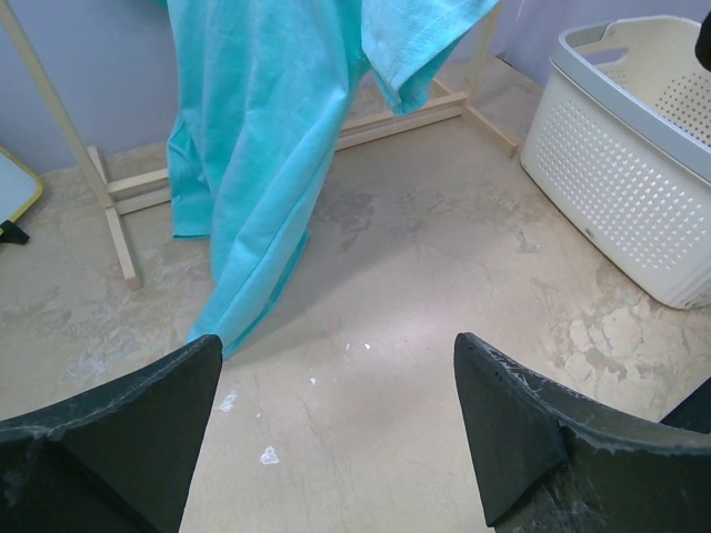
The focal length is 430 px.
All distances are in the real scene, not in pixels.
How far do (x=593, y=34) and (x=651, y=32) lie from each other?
11.3 centimetres

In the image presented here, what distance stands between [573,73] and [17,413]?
0.718m

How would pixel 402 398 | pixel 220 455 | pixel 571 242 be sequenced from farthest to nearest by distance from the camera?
pixel 571 242 > pixel 402 398 > pixel 220 455

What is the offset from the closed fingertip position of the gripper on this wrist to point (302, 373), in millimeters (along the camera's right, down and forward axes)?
(-53, 84, 309)

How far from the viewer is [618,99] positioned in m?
0.483

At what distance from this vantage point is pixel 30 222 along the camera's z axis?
557 millimetres

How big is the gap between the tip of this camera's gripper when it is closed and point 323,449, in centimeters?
30.2

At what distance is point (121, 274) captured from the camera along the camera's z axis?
51.7 cm

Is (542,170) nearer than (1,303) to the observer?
No

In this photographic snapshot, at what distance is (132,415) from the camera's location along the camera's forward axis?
89 millimetres

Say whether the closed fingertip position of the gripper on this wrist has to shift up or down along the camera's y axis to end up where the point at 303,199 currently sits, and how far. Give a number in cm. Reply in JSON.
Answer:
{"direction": "up", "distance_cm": 8.6}

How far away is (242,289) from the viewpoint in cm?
40.9

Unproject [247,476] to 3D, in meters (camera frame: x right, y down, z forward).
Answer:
(-0.104, 0.189, 0.392)

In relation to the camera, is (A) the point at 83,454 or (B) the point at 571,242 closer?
(A) the point at 83,454

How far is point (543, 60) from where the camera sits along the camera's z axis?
90.3cm

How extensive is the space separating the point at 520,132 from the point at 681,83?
0.781 feet

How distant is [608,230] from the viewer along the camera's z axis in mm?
561

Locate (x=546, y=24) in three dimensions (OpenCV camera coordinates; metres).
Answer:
(0.376, -0.499, 0.869)

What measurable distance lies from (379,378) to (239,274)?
18.2cm

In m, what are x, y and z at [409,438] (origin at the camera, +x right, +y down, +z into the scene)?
(0.047, 0.165, 0.423)

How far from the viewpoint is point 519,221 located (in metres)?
0.620

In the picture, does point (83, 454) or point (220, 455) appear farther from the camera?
point (220, 455)

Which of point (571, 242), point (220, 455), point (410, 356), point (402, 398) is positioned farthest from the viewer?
point (571, 242)

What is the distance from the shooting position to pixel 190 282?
20.36 inches

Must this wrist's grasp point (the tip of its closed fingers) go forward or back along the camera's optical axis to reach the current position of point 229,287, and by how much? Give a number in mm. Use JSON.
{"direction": "forward", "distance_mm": 260}

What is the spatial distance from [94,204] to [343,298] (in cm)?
36.9

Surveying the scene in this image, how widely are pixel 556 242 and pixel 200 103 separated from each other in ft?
1.629
